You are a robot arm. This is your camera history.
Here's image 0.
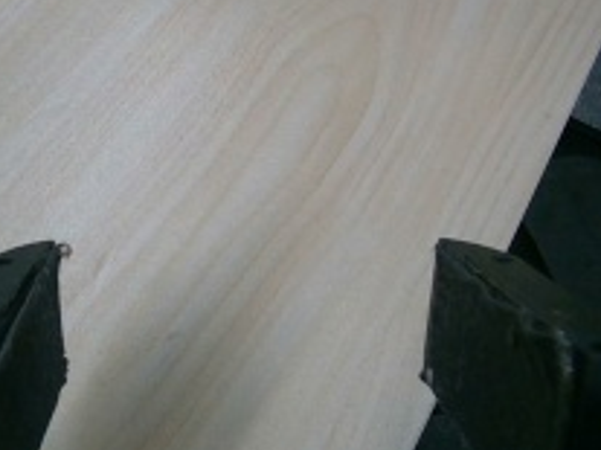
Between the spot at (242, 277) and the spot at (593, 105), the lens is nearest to the spot at (242, 277).
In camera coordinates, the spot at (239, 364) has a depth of 13.8cm.
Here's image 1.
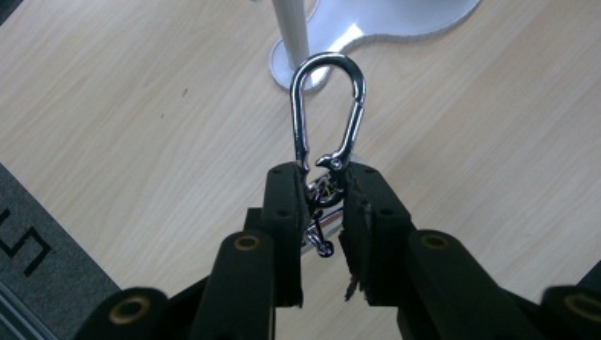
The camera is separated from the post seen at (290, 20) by 21.3cm.
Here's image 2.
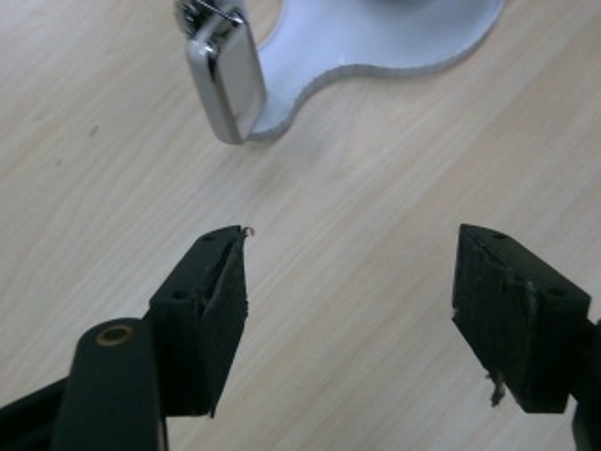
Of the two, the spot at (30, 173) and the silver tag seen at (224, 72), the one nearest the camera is the silver tag seen at (224, 72).
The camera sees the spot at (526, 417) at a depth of 26.2cm.
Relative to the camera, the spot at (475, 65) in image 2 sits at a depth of 29.8cm.
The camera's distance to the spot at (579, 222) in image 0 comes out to 31.2cm.
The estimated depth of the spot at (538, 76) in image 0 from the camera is 19.4cm.
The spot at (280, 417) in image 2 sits 26.8cm from the camera.
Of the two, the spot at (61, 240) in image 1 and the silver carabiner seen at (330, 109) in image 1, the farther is the spot at (61, 240) in image 1.
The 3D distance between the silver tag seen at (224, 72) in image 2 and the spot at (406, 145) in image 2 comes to 14.1cm.
